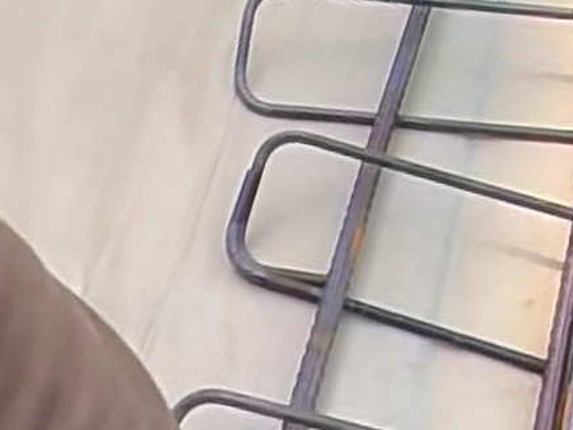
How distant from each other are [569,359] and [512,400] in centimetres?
3.5

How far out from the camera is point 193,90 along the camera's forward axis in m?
0.655

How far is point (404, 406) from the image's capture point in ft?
1.643

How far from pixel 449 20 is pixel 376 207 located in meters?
0.138

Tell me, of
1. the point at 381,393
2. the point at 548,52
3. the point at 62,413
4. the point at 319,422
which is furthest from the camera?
the point at 548,52

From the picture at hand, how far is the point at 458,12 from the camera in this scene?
61.8 cm

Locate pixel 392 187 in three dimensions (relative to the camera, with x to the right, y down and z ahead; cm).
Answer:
(5.7, -1.5, 55.2)

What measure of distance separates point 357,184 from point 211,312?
0.340 ft

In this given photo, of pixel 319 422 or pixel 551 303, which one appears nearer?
pixel 319 422

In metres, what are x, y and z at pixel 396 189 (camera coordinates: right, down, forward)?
(0.059, -0.013, 0.552)

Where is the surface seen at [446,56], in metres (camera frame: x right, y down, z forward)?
(0.097, -0.097, 0.624)

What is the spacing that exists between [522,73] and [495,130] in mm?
42

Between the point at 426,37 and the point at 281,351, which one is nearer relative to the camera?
the point at 281,351

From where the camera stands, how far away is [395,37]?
0.636m

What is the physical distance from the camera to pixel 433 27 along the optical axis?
62.5cm

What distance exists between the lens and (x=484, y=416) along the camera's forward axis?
1.612 ft

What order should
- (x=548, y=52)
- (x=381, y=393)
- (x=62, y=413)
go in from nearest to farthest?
(x=62, y=413)
(x=381, y=393)
(x=548, y=52)

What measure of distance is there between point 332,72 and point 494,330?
0.201m

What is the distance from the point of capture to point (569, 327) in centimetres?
49.4

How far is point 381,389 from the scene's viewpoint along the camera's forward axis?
1.671ft

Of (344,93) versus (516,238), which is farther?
(344,93)

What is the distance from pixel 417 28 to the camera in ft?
2.084

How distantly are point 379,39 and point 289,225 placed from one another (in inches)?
5.93
